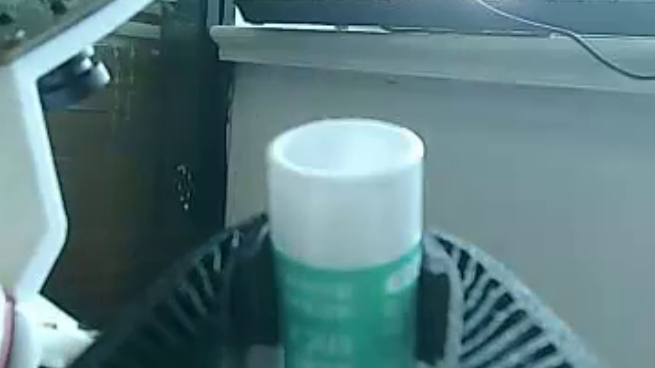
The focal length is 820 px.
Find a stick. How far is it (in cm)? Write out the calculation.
Position in the image: (343, 323)
Opposite edges: (278, 319), (416, 319)
Size in pixels = 416 - 278 = 138 px
Physical size ≈ 1.9 cm
Distance from the camera = focal length × physical size / size in pixels = 820 × 1.9 / 138 = 11.3 cm
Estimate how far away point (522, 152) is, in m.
0.54
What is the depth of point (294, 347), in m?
0.11
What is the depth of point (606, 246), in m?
0.49
